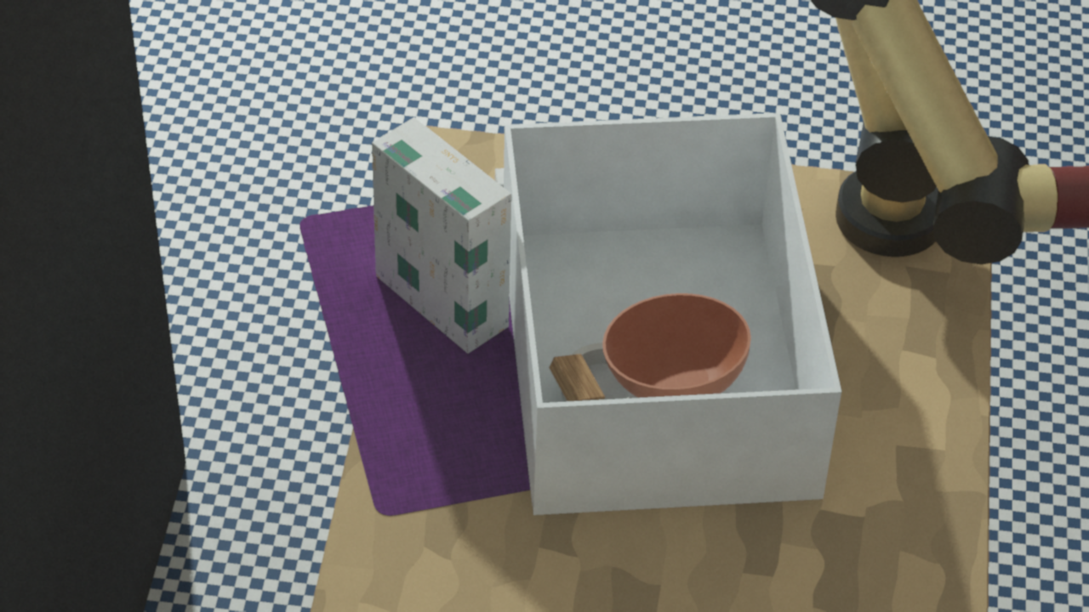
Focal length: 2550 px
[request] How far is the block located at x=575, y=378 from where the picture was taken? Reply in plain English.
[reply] About 267 cm.
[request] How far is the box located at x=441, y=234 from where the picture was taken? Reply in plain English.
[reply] About 266 cm.
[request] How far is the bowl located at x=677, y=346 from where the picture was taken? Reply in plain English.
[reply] About 272 cm.
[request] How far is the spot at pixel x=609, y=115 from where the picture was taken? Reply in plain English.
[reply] About 404 cm.
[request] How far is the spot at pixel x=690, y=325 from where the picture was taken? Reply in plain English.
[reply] About 272 cm.
